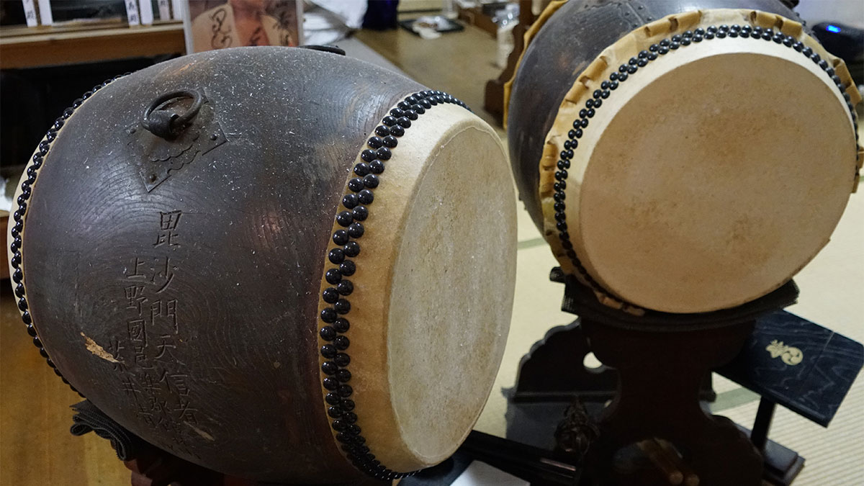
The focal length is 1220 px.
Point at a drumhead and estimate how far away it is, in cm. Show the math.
Pixel: (430, 289)
Edges: (405, 470), (459, 107)
Size in pixels = sqrt((459 - 405)^2 + (470 - 107)^2) = 367 px
Actual size: about 41.5 cm
Depth = focal length * actual size / size in pixels = 1220 * 41.5 / 367 = 138.0 cm
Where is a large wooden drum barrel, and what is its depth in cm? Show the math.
Pixel: (272, 262)
Edges: (20, 207), (507, 314)
Size in pixels = sqrt((507 - 20)^2 + (314 - 207)^2) = 499 px
Actual size: about 52.8 cm
Depth = focal length * actual size / size in pixels = 1220 * 52.8 / 499 = 129.1 cm
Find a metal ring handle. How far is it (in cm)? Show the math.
Pixel: (171, 119)
Edges: (147, 129), (201, 95)
Size in pixels = sqrt((201 - 147)^2 + (129 - 95)^2) = 64 px
Actual size: about 6.6 cm
Depth = focal length * actual size / size in pixels = 1220 * 6.6 / 64 = 125.8 cm
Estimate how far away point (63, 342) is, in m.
1.313
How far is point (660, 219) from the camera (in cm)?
177.1
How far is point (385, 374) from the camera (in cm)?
128.4
